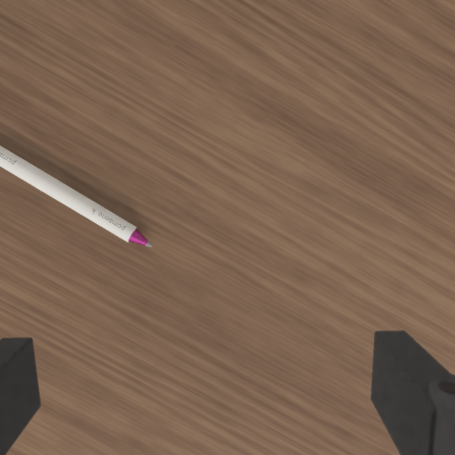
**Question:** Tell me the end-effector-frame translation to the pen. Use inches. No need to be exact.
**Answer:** Left by 3 inches, up by 2 inches and forward by 4 inches

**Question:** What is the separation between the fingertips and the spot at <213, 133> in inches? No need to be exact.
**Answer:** Roughly 5 inches

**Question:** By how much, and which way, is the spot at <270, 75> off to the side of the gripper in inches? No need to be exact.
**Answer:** Right by 1 inch

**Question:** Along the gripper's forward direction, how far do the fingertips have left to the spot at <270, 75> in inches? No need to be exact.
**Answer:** Roughly 4 inches

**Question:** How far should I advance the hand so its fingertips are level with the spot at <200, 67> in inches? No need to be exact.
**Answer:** Roughly 4 inches

